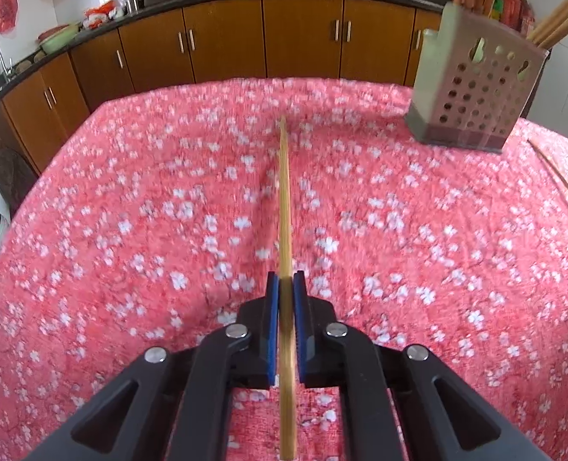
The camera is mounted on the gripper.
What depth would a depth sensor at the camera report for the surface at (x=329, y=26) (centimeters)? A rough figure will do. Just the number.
96

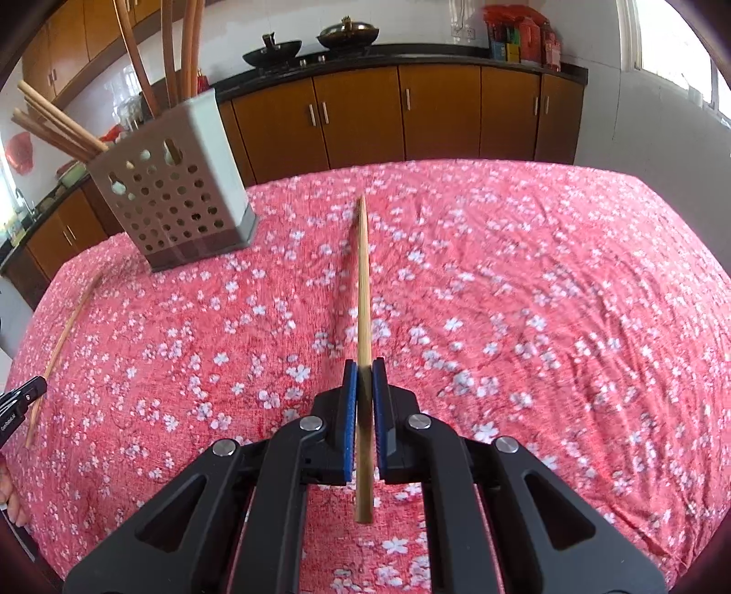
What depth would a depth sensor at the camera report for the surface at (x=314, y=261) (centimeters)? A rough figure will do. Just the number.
22

